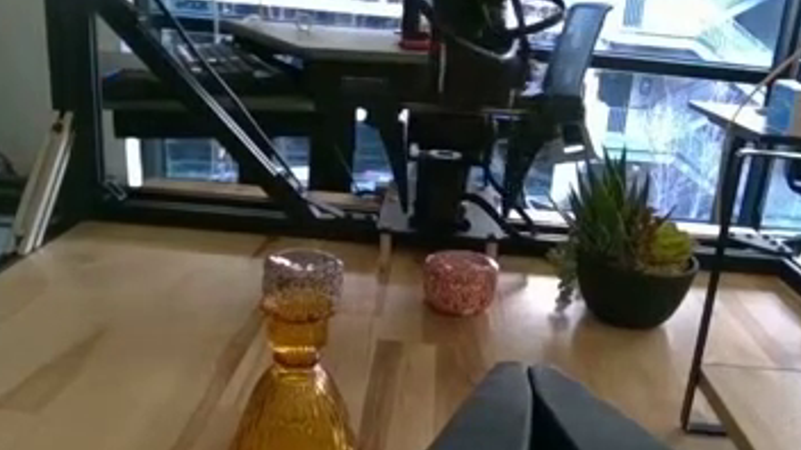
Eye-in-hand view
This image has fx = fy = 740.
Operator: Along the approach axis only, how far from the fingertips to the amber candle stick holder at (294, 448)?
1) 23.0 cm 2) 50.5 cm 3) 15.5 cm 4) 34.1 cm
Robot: 1
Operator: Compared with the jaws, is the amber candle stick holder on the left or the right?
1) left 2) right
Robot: 1
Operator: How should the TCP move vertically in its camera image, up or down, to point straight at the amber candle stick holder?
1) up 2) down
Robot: 2
